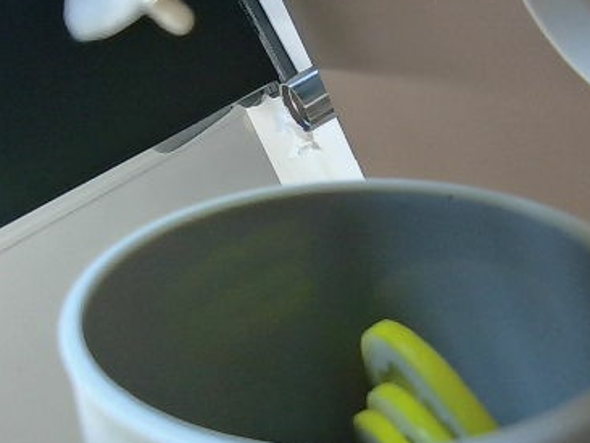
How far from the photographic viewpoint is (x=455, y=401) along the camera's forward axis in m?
0.125

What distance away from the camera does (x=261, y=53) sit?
2.270ft

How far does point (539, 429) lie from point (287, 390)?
0.063 meters

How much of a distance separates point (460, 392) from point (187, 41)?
59.1 cm

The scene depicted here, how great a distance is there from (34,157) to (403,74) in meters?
0.313

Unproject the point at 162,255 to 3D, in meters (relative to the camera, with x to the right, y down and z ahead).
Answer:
(-0.023, 0.006, 0.130)

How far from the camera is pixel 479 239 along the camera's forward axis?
143 mm

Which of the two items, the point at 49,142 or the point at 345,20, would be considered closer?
the point at 345,20

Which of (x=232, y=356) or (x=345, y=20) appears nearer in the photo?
(x=232, y=356)

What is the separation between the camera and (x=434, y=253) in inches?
5.71

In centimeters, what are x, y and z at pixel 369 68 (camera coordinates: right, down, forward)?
(6.0, -12.3, 59.0)

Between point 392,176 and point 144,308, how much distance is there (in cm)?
56.2

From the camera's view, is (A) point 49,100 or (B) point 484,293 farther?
(A) point 49,100

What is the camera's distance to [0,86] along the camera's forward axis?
0.623 m

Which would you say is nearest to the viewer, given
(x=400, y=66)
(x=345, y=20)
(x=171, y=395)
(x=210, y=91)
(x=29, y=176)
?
(x=171, y=395)

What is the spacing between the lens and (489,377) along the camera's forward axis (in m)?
0.143

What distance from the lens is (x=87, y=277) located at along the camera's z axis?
119mm

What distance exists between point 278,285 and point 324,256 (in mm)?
11

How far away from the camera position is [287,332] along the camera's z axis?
0.146 m

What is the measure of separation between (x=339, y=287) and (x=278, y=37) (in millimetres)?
692

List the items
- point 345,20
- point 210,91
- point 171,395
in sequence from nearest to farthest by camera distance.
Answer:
1. point 171,395
2. point 345,20
3. point 210,91

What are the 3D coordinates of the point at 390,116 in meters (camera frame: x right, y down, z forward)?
(0.079, -0.086, 0.607)

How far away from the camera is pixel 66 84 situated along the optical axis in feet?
2.090
